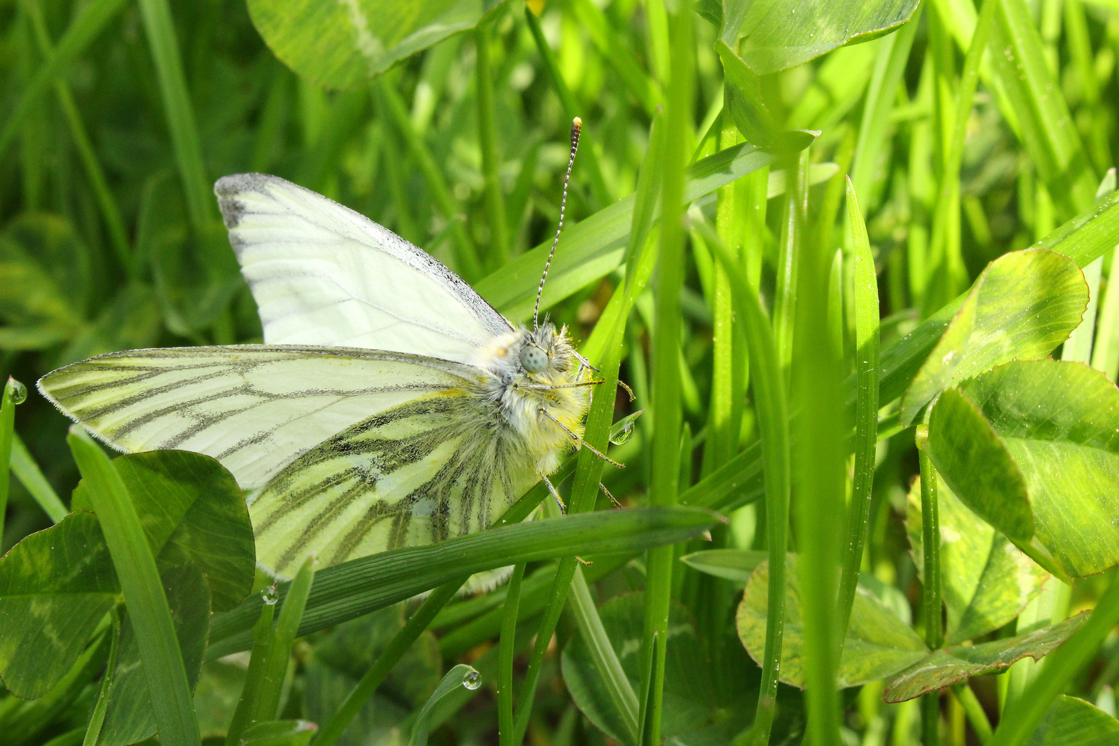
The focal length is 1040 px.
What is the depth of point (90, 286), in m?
0.088
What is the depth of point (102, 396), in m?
0.058
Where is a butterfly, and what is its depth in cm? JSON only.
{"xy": [347, 388], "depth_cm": 6.3}
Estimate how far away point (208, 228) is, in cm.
8.3
